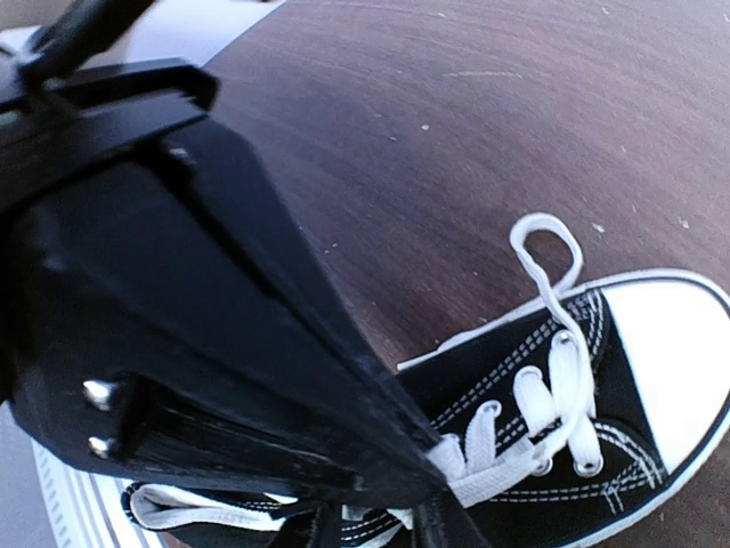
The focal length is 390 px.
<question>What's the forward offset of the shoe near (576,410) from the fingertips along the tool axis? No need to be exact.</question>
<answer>1 centimetre</answer>
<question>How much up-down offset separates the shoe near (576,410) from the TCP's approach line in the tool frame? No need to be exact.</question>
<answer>up by 1 centimetre</answer>
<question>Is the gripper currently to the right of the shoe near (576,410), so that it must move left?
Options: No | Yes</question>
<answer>No</answer>
